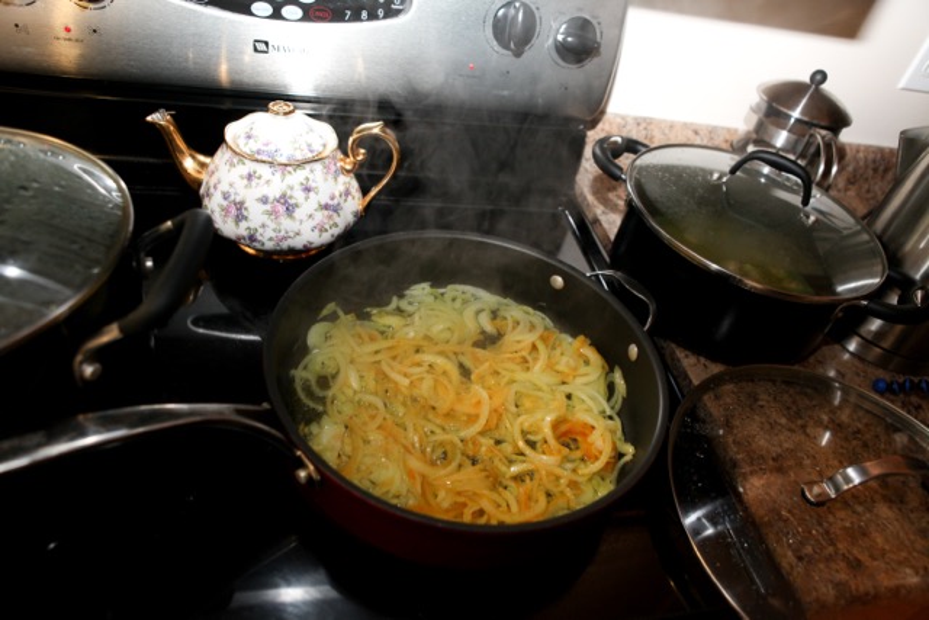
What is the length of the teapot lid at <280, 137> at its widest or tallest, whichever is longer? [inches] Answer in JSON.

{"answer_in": 3.7}

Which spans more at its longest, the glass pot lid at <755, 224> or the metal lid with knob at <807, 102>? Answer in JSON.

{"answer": "glass pot lid"}

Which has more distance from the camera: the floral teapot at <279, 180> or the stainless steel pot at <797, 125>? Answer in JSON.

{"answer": "stainless steel pot"}

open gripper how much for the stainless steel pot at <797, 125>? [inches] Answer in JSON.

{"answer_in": 4.2}

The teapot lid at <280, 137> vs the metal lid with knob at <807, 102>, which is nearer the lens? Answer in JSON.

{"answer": "teapot lid"}

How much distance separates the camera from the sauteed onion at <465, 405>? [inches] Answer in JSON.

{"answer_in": 26.1}

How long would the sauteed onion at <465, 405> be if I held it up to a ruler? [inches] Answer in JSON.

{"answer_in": 11.1}

